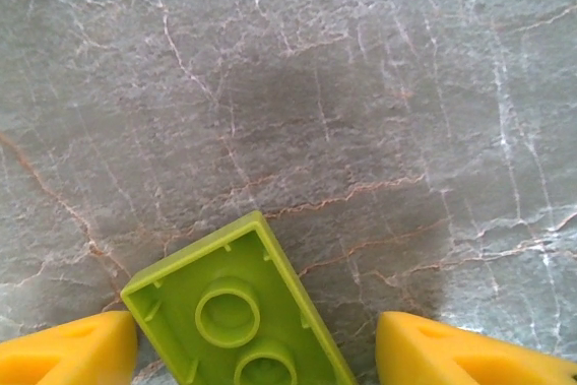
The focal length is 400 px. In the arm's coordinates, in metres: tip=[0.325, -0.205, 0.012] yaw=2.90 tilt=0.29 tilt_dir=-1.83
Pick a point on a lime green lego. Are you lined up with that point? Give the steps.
Lime green lego: pixel (230, 318)
Spot straight below the gripper: (254, 330)
Offset right in the image ≈ -0.005 m
Offset up in the image ≈ 0.007 m
Image right, in the arm's axes = (cos(yaw), sin(yaw)) = (cos(2.90), sin(2.90)) = (-0.971, 0.239)
Image up, in the arm's axes = (-sin(yaw), cos(yaw)) = (-0.239, -0.971)
Move = offset right × image right + offset up × image up = -0.005 × (-0.971, 0.239) + 0.007 × (-0.239, -0.971) = (0.003, -0.008) m
New position = tip + move = (0.325, -0.205) + (0.003, -0.008) = (0.328, -0.213) m
Distance to move = √(0.003² + (-0.008)²) = 0.009 m
Lined up (within 0.02 m)? 0.009 < 0.02, so yes
